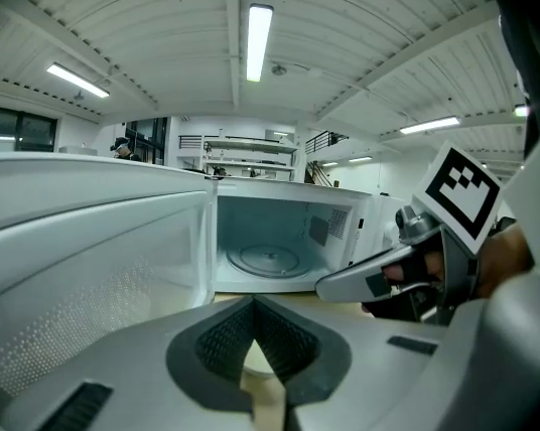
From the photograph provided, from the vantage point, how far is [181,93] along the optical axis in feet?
7.74

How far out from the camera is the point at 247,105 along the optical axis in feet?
9.93

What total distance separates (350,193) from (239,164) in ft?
9.97

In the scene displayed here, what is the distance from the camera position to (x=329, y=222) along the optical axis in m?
0.41

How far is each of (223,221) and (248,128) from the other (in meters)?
5.42

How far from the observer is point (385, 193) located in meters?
4.45

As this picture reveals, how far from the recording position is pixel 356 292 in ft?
0.40

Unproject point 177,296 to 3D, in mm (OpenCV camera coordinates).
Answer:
(-112, 101, 153)

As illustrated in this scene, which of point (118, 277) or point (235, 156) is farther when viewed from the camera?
point (235, 156)

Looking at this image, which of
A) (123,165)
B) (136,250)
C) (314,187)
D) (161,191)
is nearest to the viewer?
(123,165)

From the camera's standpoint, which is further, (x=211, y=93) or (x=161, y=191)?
(x=211, y=93)

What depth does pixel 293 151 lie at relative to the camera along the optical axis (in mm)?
3276

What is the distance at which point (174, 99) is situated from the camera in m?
2.53

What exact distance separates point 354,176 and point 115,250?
6.57m

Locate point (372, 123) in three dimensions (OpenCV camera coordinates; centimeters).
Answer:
(260.5, -230.2, 319.7)

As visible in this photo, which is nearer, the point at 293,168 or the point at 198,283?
the point at 198,283

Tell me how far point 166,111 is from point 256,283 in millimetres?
4235

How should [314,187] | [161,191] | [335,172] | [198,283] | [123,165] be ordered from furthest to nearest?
[335,172] > [314,187] > [198,283] > [161,191] > [123,165]

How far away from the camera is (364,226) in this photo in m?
0.33

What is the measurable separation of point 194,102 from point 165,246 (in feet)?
13.30

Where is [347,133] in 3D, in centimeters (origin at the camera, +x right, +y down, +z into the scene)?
(205.1, -214.5, 359.0)

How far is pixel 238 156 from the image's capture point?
10.873ft

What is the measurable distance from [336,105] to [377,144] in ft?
7.26
